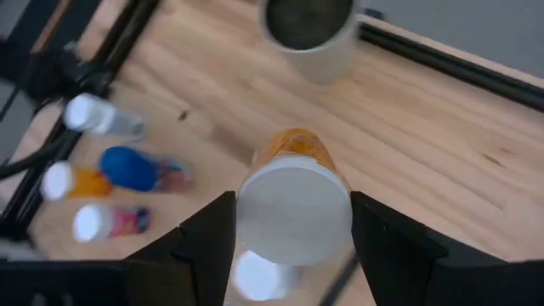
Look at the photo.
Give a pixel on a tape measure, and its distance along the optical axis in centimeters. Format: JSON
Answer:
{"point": null, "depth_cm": null}
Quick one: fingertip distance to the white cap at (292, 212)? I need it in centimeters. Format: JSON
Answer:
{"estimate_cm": 0.4}
